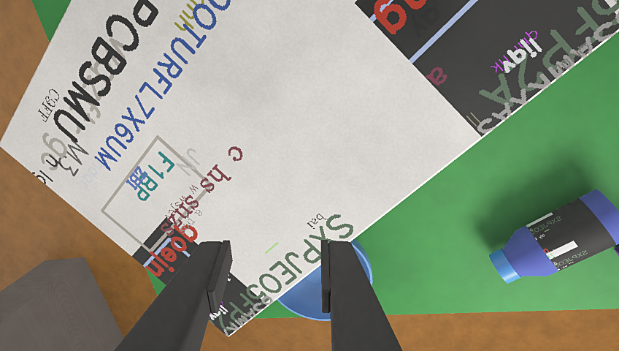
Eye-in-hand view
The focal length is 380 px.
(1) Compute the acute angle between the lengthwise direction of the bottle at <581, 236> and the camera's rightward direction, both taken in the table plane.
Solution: ~41°
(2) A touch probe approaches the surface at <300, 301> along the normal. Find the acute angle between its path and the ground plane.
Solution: ~20°
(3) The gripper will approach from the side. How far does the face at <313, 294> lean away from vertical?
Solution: ~43°
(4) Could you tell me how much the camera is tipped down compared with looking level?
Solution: ~65°
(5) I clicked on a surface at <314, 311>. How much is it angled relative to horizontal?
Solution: ~80°
